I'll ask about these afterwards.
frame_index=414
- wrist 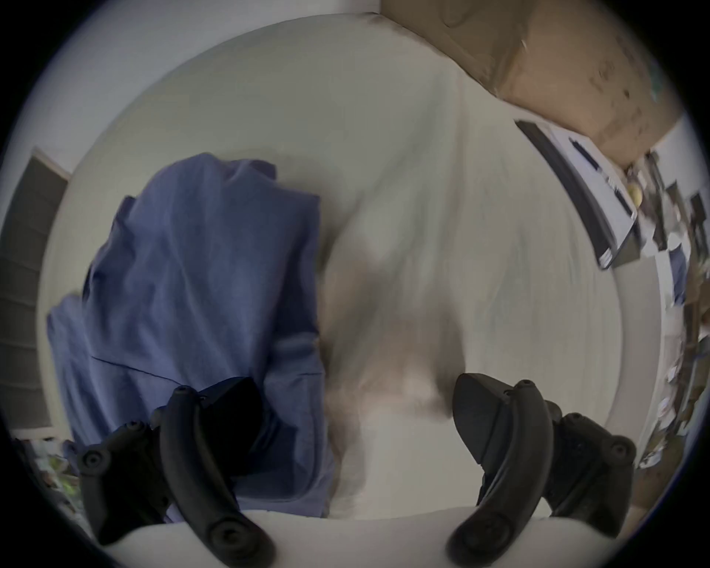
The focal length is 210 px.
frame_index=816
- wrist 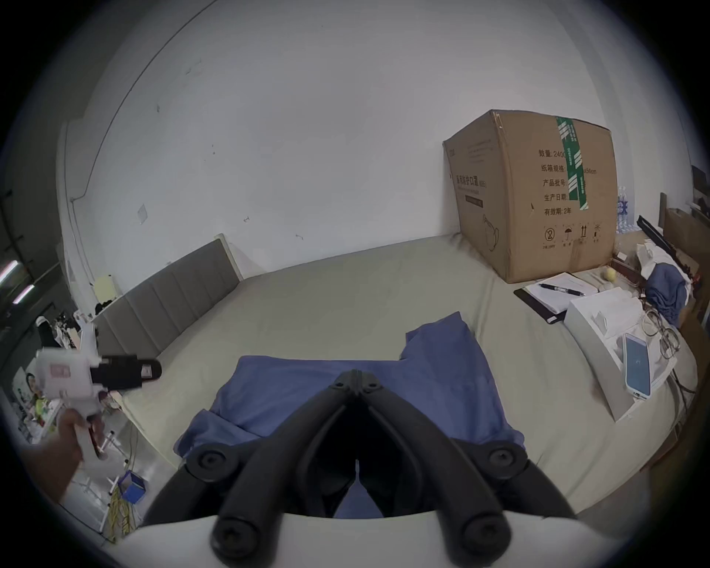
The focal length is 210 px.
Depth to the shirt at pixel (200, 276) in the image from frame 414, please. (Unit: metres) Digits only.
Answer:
0.081
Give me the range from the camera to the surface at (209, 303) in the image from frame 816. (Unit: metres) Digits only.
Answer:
1.111
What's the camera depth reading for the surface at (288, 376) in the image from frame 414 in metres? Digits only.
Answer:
0.078
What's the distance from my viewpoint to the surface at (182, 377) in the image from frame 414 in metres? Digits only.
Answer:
0.075
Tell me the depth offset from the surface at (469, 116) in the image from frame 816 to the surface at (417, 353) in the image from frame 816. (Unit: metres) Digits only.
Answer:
-0.342
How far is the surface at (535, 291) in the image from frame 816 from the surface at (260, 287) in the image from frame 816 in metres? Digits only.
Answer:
1.230
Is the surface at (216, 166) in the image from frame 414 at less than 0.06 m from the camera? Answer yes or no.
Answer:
No
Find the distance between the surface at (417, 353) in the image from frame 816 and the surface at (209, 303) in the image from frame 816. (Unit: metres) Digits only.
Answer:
1.256
